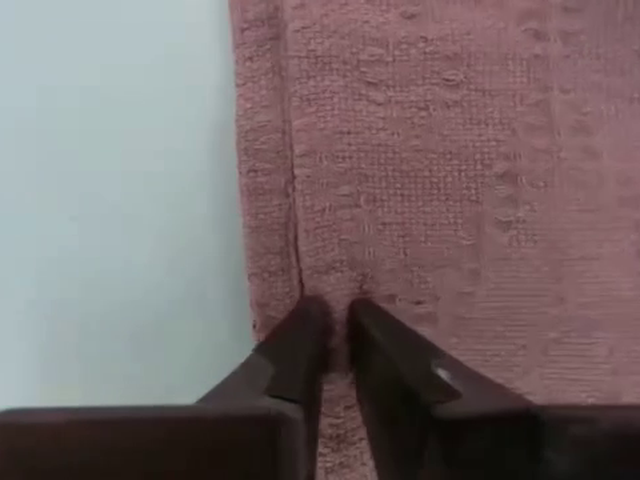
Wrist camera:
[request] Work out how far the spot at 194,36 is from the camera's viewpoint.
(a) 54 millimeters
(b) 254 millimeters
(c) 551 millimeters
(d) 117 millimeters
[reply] d
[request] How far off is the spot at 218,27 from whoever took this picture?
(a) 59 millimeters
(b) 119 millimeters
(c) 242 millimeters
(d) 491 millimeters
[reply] b
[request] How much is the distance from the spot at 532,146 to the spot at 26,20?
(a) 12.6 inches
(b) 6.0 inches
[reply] b
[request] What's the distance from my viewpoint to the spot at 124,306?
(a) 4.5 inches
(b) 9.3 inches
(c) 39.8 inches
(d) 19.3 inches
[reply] a
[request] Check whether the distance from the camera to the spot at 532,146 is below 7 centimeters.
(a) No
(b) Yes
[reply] a
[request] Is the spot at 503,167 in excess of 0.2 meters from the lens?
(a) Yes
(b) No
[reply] b
